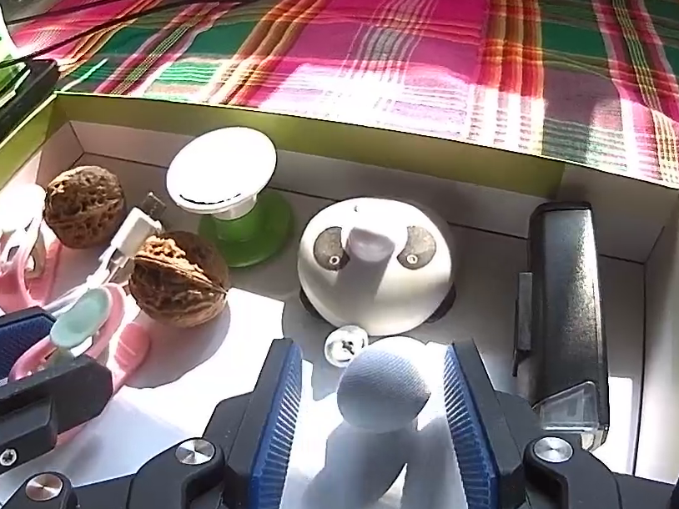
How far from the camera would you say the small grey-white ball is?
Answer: 11.1 cm
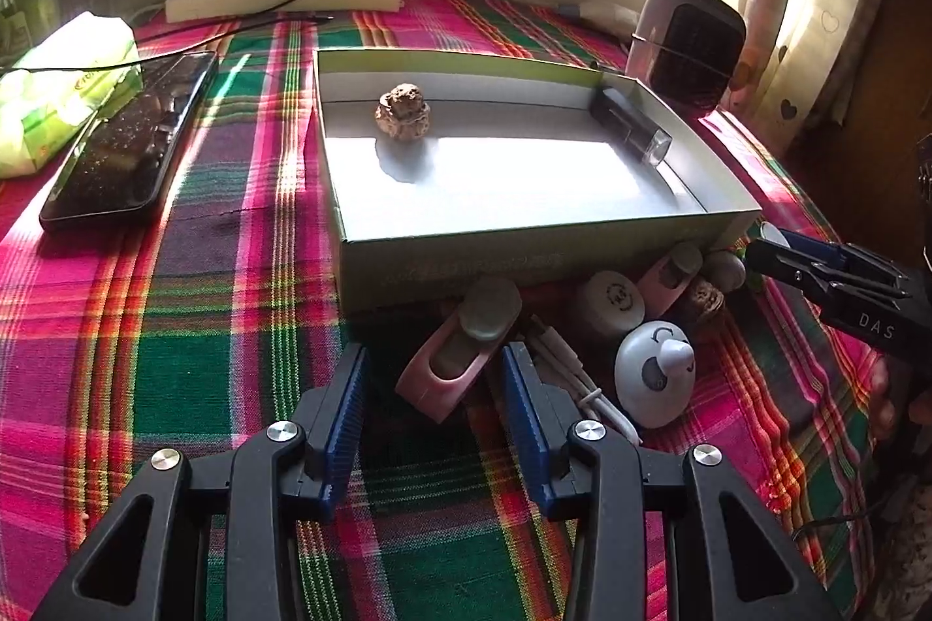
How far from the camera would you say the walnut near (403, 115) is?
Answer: 18.9 cm
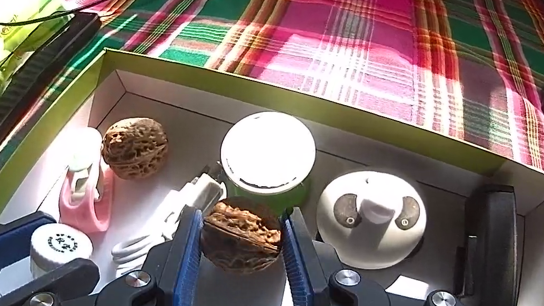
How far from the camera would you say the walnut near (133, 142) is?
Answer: 13.5 cm
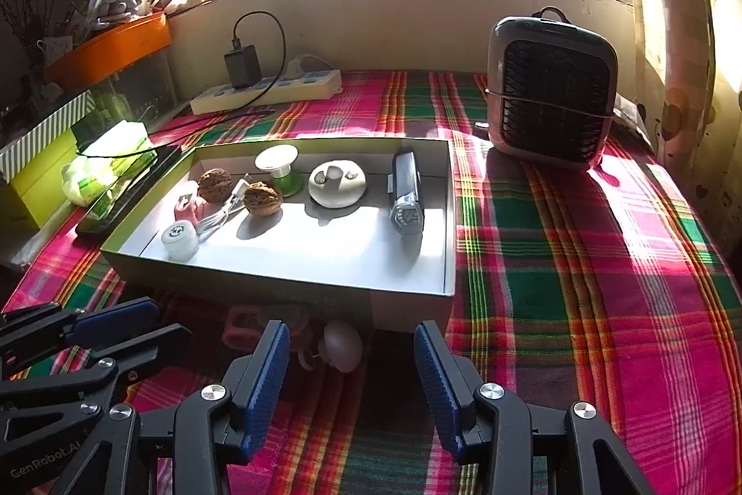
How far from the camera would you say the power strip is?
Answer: 41.5 cm
